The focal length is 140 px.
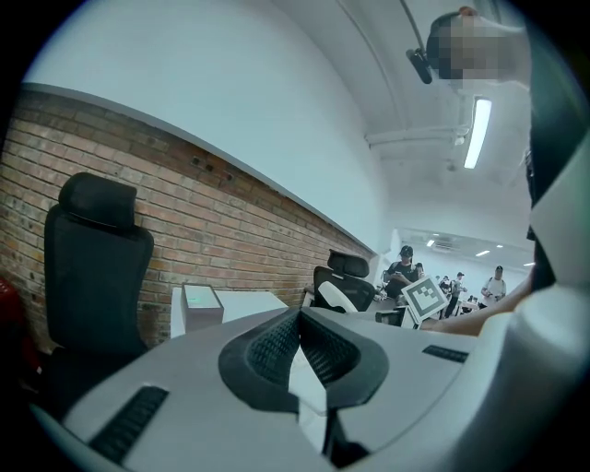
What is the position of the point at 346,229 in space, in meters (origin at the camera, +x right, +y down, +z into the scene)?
(0.527, -0.083, 1.444)

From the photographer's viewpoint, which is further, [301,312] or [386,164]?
[386,164]

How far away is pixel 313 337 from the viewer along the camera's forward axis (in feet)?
0.26

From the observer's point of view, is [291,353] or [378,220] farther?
[378,220]

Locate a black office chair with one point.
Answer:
(97, 268)

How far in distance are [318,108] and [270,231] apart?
3.589ft

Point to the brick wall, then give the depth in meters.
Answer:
(231, 231), 0.757 meters

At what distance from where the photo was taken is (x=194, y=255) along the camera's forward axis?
62.6cm

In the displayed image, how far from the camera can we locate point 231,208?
0.74 m

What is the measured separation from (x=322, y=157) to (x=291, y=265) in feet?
3.03

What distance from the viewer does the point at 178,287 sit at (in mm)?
569

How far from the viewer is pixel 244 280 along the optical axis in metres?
0.85

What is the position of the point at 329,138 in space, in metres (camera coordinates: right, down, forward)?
(0.284, -0.858, 1.052)

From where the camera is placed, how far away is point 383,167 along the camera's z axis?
242.4 centimetres

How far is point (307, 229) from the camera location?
121.5 cm

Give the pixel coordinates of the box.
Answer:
(201,305)

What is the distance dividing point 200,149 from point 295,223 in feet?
2.63

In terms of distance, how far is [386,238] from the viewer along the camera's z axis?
2753mm

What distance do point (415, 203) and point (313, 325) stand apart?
3.62 meters

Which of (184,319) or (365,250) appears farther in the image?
(365,250)
